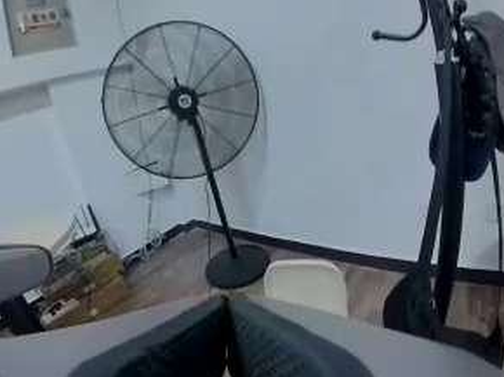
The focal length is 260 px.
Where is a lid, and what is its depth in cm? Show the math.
Position in the image: (306, 284)
Edge pixels: (266, 272), (346, 291)
Apparent size = √((346 − 266)² + (291 − 272)²) = 82 px
Physical size ≈ 19.0 cm
Distance = focal length × physical size / apparent size = 260 × 19.0 / 82 = 60.2 cm
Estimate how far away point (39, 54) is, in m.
1.66
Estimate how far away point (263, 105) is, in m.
1.52
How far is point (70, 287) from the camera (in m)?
1.62
